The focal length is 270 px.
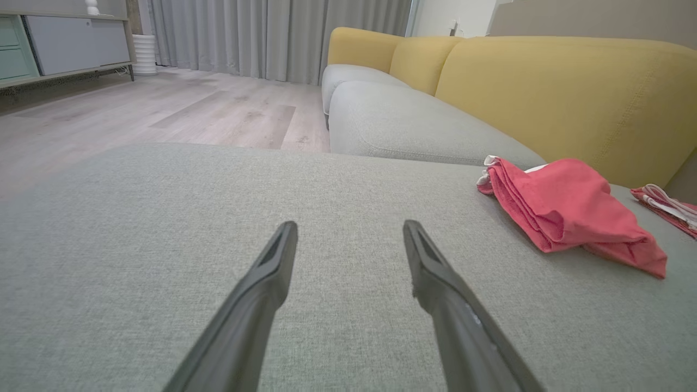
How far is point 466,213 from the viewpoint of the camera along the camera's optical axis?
0.973ft

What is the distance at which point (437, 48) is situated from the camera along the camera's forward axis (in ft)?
5.35

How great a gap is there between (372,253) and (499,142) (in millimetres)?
686

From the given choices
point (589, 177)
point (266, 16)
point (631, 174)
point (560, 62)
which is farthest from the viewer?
point (266, 16)

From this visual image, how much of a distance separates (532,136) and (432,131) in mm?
389

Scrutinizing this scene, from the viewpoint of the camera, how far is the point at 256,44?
123.28 inches

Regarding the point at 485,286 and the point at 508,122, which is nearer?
the point at 485,286

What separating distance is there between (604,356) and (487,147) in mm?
608

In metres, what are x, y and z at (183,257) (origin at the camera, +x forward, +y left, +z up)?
(0.197, 0.123, -0.037)

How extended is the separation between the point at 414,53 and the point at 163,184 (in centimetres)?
211.7

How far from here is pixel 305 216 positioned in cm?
25.7

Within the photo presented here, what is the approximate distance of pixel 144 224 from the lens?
223 millimetres

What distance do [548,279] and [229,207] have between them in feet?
0.97

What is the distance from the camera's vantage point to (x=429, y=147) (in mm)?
645

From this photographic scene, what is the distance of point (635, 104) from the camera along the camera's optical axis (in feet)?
1.91

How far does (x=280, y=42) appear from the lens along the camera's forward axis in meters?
3.14

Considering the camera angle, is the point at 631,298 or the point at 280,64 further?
the point at 280,64

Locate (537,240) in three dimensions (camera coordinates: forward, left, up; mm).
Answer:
(251, -182, -32)

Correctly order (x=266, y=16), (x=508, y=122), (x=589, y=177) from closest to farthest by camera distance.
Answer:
(x=589, y=177)
(x=508, y=122)
(x=266, y=16)

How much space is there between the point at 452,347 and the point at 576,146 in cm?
88.2

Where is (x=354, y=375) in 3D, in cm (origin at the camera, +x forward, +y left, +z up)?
(14.8, -0.4, -9.4)

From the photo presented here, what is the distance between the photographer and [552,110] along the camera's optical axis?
2.535 ft

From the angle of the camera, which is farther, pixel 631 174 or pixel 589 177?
pixel 631 174
